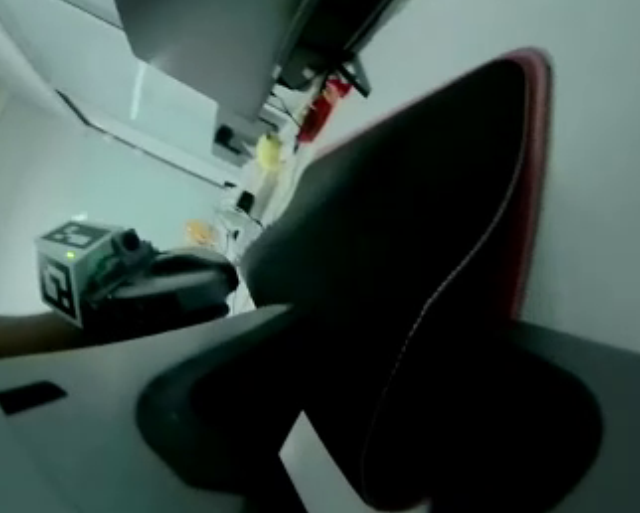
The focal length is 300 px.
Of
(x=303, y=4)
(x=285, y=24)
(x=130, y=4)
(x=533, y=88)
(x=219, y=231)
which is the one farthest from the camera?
(x=219, y=231)

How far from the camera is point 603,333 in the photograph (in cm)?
7.0

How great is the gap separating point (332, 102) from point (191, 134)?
4.594 feet

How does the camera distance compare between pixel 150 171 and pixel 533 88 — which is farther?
pixel 150 171

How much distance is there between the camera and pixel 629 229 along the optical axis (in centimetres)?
6.5

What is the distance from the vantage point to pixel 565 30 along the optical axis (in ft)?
0.282

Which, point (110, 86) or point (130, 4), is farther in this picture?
point (110, 86)

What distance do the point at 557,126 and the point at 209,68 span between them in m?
0.619

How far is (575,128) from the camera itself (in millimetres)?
84

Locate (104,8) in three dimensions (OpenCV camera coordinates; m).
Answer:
(-0.719, -0.694, 0.632)

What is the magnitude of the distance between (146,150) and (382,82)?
123.72 inches

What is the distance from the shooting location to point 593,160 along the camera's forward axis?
0.077 metres

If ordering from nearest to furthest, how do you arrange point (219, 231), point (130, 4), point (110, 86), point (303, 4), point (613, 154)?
point (613, 154)
point (303, 4)
point (130, 4)
point (219, 231)
point (110, 86)

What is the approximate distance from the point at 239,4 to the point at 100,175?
3.263m

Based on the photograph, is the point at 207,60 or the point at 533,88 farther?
the point at 207,60

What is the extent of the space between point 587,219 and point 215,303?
253 mm

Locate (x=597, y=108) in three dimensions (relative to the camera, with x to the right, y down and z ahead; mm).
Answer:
(105, -49, 75)

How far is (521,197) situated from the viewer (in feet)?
0.343

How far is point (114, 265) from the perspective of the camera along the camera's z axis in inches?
10.28

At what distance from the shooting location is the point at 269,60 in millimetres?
404

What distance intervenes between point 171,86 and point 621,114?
4.347 ft

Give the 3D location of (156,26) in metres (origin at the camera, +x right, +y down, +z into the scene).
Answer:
(-0.326, -0.395, 0.420)

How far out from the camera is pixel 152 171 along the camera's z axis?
281.8cm
